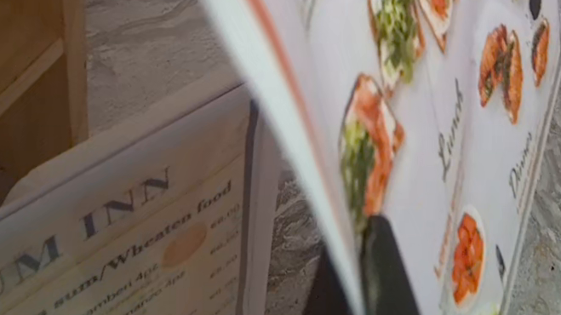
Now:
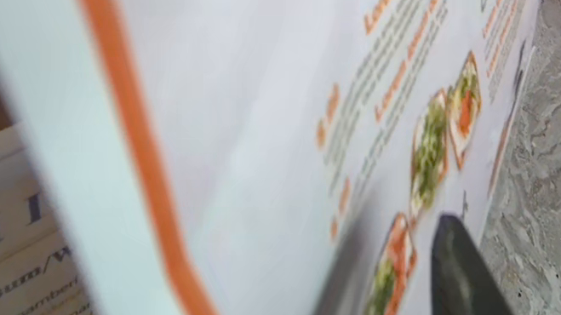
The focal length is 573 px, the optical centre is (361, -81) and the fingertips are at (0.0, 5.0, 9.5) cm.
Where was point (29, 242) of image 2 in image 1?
[86, 255]
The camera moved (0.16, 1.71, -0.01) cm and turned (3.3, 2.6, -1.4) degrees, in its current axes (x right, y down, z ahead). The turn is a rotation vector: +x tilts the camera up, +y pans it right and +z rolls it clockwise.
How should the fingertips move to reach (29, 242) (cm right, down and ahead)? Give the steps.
Same point in image 1: (86, 255)
Lens distortion: small
Without the rotation = (86, 255) rotated by (-3.3, -2.6, 1.4) degrees = (33, 302)
Shift in y = 302 − 242 = 60 px
Pixels from centre = 302 − (-81) = 383 px
Depth = (focal length × move down − pixels from centre × move ahead) / shift = (573 × 1.71 − 383 × (-0.01)) / 60 = (979.83 − (-3.83)) / 60 = 983.66 / 60 = 16.4 cm
Right of the camera ≈ -9.5 cm
Down from the camera ≈ 8.7 cm
From the fingertips = (right, down, depth) − fingertips = (-9.5, 8.7, 16.4) − (0.0, 5.0, 9.5) = (-9.5, 3.7, 6.9) cm
Would the fingertips close on that exact spot? no
